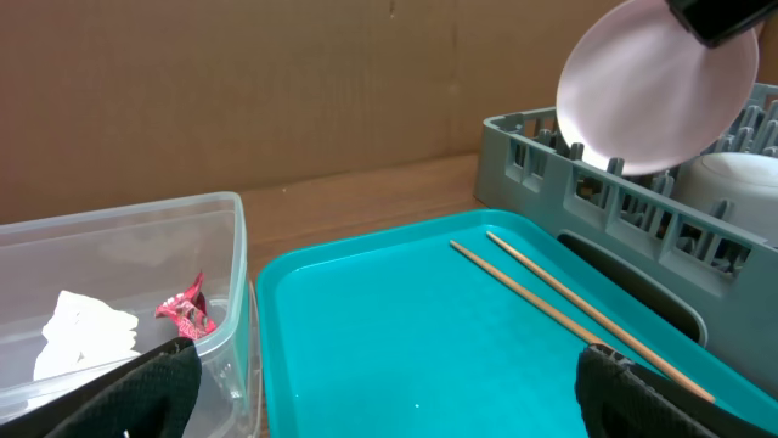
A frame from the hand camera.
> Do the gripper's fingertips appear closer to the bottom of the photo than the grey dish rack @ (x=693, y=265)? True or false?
true
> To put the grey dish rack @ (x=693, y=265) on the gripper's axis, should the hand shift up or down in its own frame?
down
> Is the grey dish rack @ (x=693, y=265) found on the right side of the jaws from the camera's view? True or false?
true
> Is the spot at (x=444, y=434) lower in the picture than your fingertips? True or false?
true
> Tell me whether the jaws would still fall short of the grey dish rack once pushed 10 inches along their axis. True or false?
false
